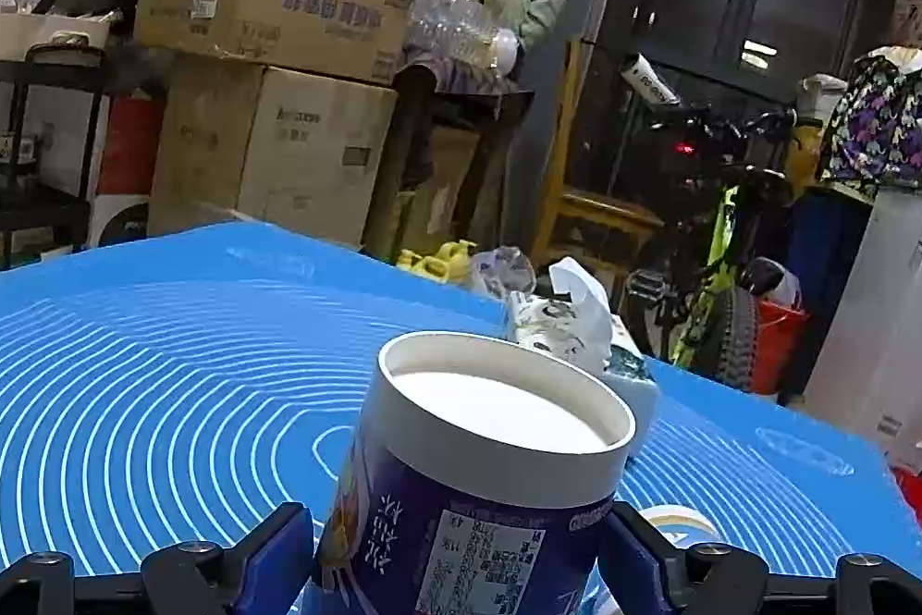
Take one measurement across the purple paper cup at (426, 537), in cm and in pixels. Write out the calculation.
Real span: about 5.3 cm
Endpoints: (332, 507), (584, 588)
Span in the image = sqrt((584 - 332)^2 + (588 - 507)^2) = 265 px
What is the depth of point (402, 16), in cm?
122.8
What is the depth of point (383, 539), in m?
0.13
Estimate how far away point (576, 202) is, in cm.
209.3
